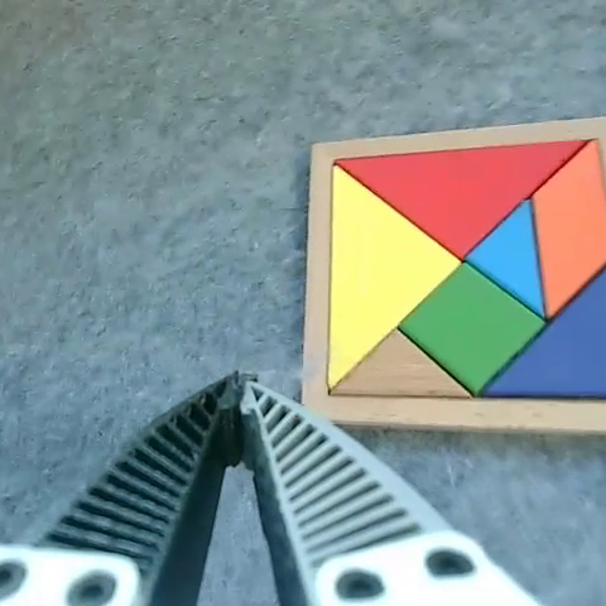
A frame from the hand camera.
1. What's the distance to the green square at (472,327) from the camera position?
It's 197 mm away.
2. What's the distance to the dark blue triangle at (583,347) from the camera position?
It's 188 mm away.
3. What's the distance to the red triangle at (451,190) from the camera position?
It's 220 mm away.
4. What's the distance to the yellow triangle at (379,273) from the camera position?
It's 213 mm away.
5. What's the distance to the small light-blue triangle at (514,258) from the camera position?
It's 204 mm away.
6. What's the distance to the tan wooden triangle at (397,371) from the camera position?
It's 198 mm away.
